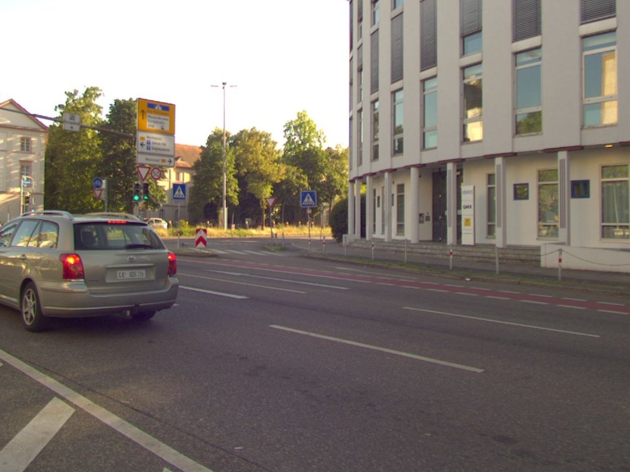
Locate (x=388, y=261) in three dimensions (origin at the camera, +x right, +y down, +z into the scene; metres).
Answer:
(2.92, 0.99, 23.59)

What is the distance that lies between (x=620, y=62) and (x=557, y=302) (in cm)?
1560

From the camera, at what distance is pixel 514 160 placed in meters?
23.8

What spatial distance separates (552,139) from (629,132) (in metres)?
2.34

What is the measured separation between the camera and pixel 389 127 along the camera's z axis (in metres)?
28.4

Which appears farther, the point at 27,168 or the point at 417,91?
the point at 27,168

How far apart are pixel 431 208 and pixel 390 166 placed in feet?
10.1

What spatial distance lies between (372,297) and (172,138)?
17893 mm

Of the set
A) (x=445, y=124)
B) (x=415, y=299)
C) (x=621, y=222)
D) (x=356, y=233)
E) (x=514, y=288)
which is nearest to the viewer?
(x=415, y=299)

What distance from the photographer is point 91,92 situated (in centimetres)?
6971

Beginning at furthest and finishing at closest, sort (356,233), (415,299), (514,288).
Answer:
(356,233) → (514,288) → (415,299)

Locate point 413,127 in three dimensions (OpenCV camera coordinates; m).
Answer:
(4.55, -4.93, 26.58)

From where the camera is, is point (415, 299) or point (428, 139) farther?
point (428, 139)

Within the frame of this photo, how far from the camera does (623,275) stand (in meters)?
17.7

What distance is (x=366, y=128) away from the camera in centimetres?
3111

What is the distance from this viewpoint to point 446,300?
447 inches

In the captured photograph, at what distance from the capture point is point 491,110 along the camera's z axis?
22.9m

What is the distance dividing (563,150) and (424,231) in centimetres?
929

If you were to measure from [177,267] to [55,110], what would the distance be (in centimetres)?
7190

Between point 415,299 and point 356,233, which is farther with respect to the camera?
point 356,233

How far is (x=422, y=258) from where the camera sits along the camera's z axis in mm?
24088

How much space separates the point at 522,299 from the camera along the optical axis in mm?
12076

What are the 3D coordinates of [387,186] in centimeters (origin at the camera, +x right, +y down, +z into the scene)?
(357, -248, 2896)
